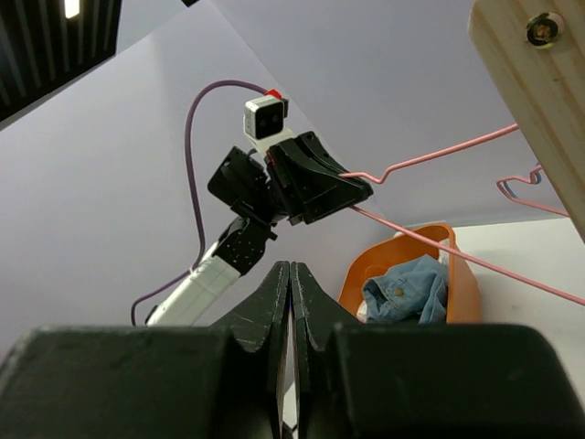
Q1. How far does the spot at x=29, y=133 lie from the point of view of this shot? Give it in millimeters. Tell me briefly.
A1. The z-distance from the camera to the spot at x=29, y=133 is 780 millimeters.

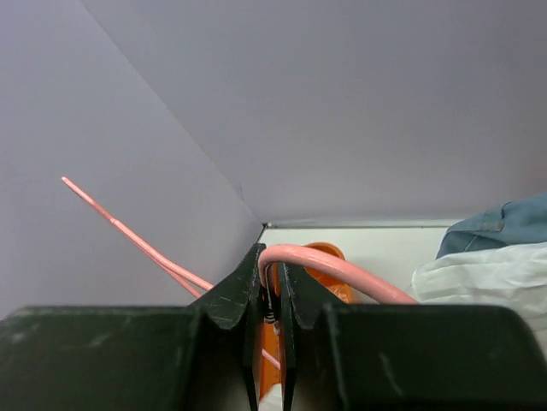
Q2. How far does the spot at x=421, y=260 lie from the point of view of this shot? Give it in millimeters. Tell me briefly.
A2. The z-distance from the camera to the spot at x=421, y=260 is 772 millimeters.

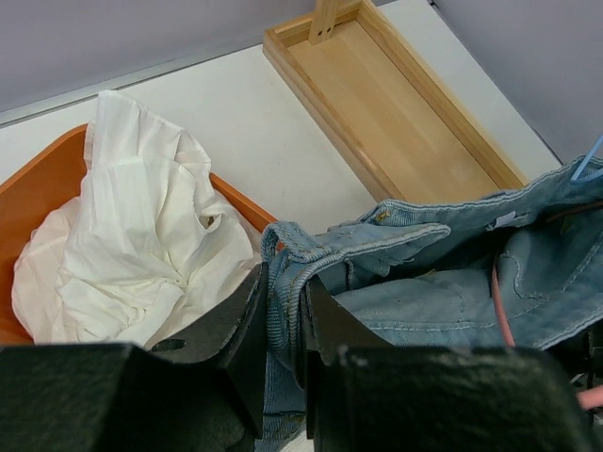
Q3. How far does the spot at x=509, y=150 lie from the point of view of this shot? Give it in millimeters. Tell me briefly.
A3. The z-distance from the camera to the spot at x=509, y=150 is 727 millimeters.

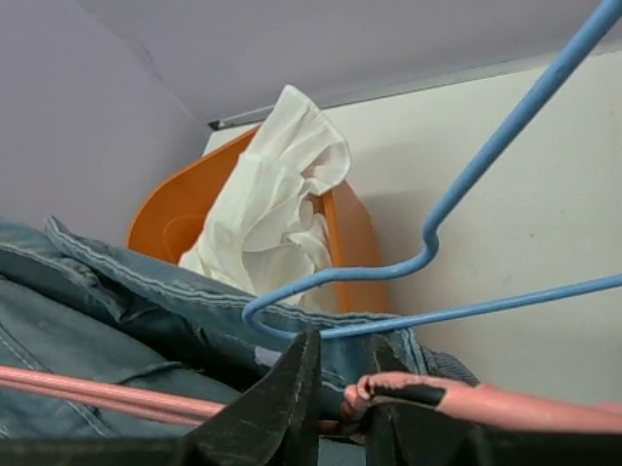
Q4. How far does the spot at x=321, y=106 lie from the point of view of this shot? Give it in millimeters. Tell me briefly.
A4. The z-distance from the camera to the spot at x=321, y=106 is 909 millimeters.

